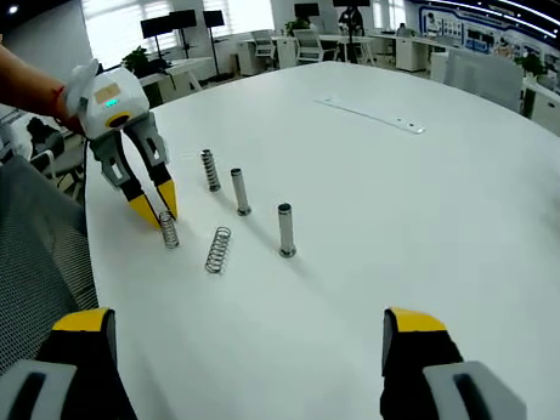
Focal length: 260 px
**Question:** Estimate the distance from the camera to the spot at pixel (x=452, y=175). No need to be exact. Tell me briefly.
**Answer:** Close to 33 centimeters.

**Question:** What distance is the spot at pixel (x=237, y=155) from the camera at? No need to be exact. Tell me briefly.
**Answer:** Roughly 43 centimeters from the viewpoint.

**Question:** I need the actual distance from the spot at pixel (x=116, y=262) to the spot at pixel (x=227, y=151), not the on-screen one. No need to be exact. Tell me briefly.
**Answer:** Estimated: 27 centimeters.

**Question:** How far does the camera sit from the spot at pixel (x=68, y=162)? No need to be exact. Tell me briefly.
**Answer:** Around 144 centimeters.

